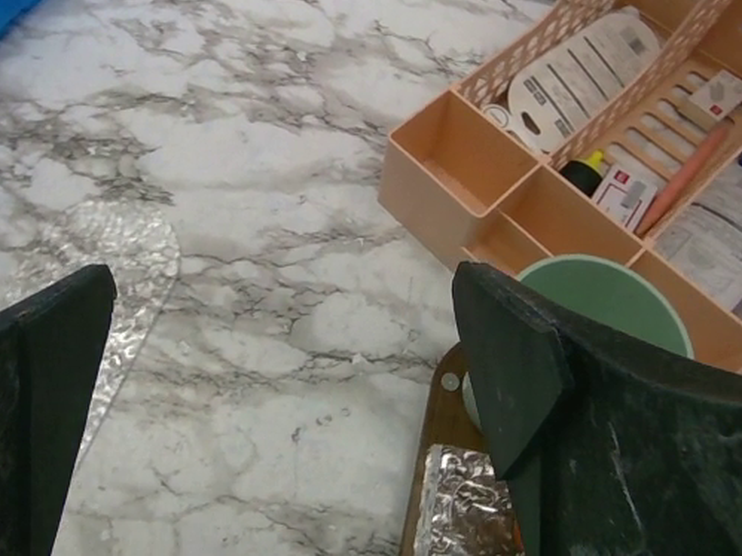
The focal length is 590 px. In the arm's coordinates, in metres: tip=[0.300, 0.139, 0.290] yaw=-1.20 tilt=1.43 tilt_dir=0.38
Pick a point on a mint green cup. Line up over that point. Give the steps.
Mint green cup: at (595, 287)
Where the gripper would land: (304, 446)
Gap right in the image ≈ 0.148 m
Gap up in the image ≈ 0.051 m
Image right, in the arm's axes = (cos(yaw), sin(yaw)) = (cos(-1.20), sin(-1.20)) = (0.362, -0.932)
Image up, in the arm's axes = (-sin(yaw), cos(yaw)) = (0.932, 0.362)
Move = gap right · image right + gap up · image up = 0.148 · (0.362, -0.932) + 0.051 · (0.932, 0.362) = (0.101, -0.119) m
Target = tip + move = (0.300, 0.139) + (0.101, -0.119) = (0.401, 0.020) m
Length of the move = √(0.101² + (-0.119)²) = 0.156 m
Lined up to begin with (within 0.02 m)? 0.156 ≥ 0.02, so no
